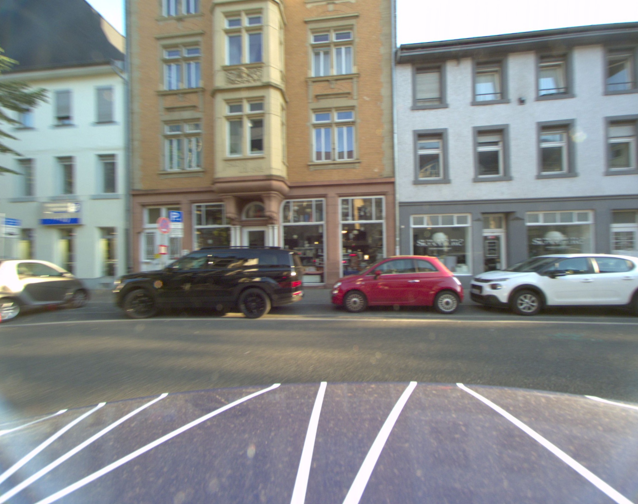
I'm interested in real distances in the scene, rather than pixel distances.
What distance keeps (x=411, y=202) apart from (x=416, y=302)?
211 inches

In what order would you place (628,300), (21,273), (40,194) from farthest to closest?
(40,194) → (21,273) → (628,300)

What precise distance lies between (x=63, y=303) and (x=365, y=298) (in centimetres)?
878

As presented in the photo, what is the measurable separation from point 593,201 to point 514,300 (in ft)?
24.2

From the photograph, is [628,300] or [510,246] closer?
[628,300]

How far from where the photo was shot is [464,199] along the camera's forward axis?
1037 centimetres

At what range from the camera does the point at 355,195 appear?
1100cm

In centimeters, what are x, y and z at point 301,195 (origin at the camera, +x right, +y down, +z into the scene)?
(-70, -240, 1120)

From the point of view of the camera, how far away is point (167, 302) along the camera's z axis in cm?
641

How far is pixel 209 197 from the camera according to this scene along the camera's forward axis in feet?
38.6

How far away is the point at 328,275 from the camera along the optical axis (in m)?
11.0

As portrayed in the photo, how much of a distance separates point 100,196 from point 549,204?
19388 mm

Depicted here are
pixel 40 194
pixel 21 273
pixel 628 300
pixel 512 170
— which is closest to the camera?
pixel 628 300

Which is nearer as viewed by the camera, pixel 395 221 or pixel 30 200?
pixel 395 221

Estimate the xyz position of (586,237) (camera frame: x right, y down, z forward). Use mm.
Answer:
(10564, -560, 10205)

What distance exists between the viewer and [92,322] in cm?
692

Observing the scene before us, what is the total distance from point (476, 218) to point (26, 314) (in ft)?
47.8

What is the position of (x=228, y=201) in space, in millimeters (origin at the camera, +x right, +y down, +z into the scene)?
(-3556, -2015, 10596)

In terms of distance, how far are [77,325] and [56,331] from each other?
1.57ft

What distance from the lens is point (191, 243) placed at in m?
12.0

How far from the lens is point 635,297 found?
5789 millimetres

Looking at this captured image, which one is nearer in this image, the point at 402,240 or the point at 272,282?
the point at 272,282

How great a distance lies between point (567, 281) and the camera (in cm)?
602
